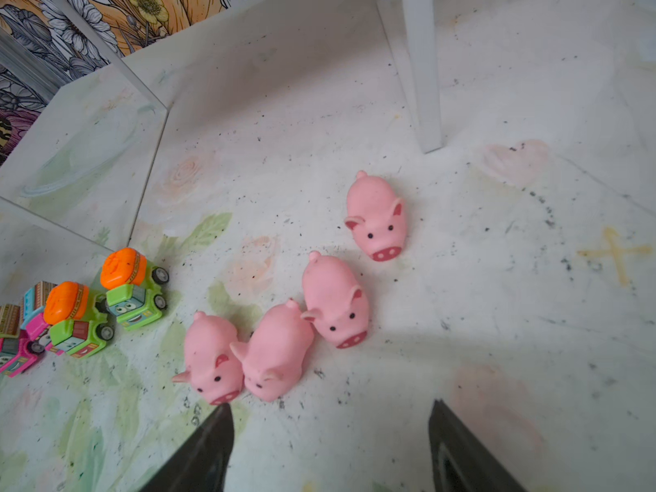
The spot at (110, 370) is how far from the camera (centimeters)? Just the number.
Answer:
20.4
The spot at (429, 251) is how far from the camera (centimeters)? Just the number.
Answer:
15.5
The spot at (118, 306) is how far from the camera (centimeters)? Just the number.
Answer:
19.0
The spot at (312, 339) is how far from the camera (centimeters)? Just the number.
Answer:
14.6
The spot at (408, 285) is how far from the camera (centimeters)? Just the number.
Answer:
15.1
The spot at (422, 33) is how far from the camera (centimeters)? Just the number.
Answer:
12.9
